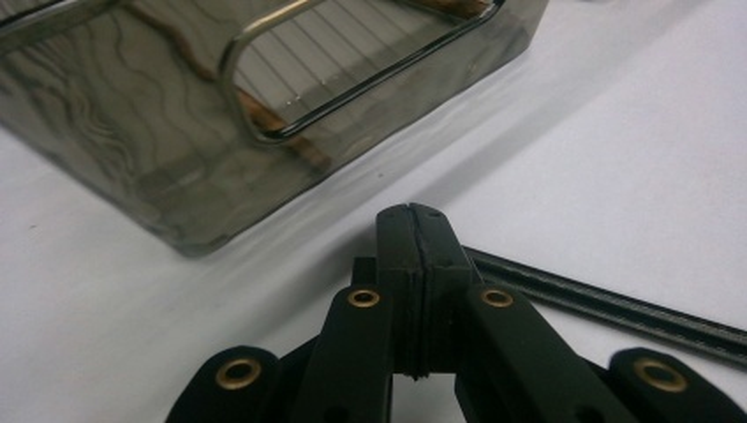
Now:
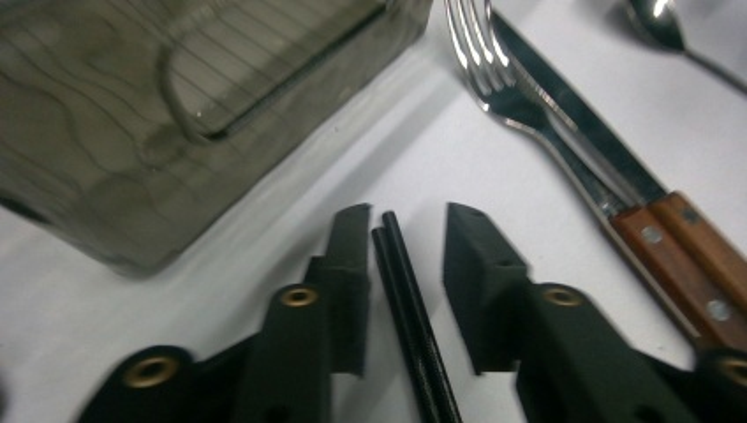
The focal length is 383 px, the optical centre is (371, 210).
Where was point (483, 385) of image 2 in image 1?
out of view
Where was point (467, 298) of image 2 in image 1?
on the gripper
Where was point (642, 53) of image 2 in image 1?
out of view
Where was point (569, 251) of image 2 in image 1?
out of view
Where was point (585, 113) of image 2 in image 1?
out of view
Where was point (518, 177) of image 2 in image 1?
out of view
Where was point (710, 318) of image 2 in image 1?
out of view
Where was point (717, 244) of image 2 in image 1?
out of view
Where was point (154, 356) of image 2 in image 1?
on the gripper
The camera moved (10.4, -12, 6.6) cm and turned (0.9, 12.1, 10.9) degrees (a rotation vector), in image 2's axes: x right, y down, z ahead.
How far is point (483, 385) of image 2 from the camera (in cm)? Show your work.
In image 1: out of view, so can't triangulate
Depth by eye ≈ 10.6 cm
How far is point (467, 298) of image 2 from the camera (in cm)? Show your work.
In image 1: it moves with the camera, so can't triangulate
Depth by eye ≈ 8.1 cm
